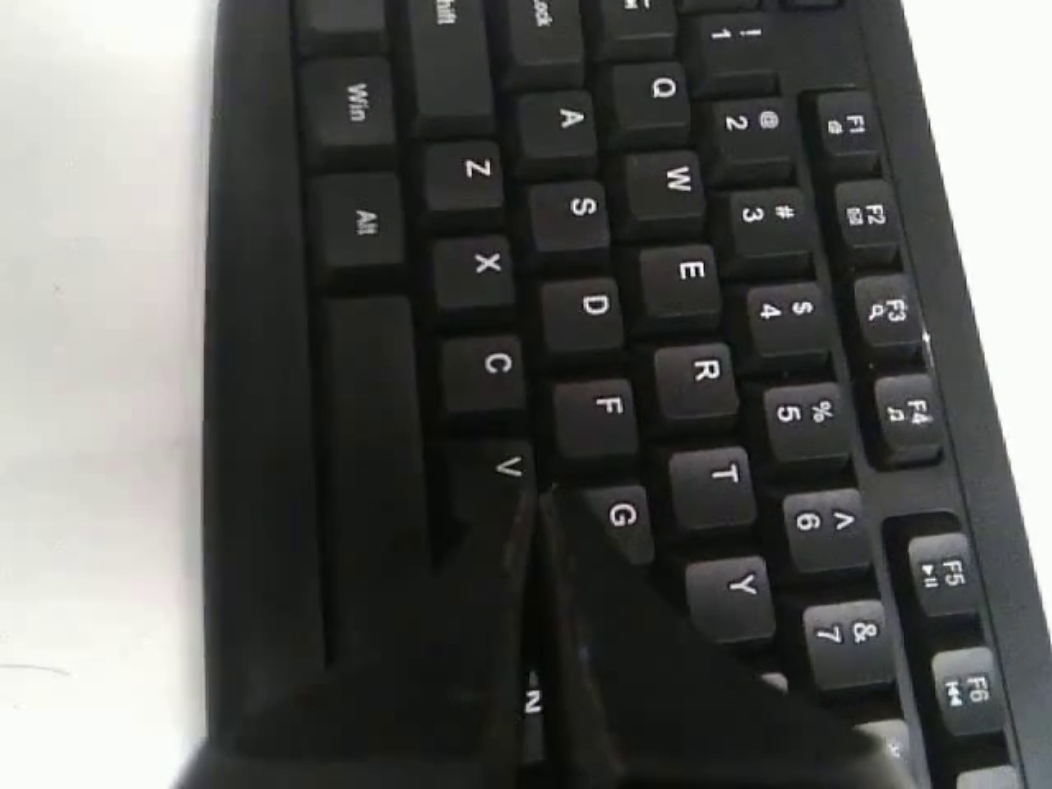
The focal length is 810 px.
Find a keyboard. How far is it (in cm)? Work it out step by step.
Location: (618, 250)
Edge pixels: (206, 394), (990, 394)
Apparent span = 990 - 206 = 784 px
Physical span ≈ 14.5 cm
Distance = focal length · physical span / apparent span = 810 · 14.5 / 784 = 15.0 cm
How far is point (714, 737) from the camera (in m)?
0.055
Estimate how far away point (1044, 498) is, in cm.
16.6
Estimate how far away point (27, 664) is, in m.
0.144
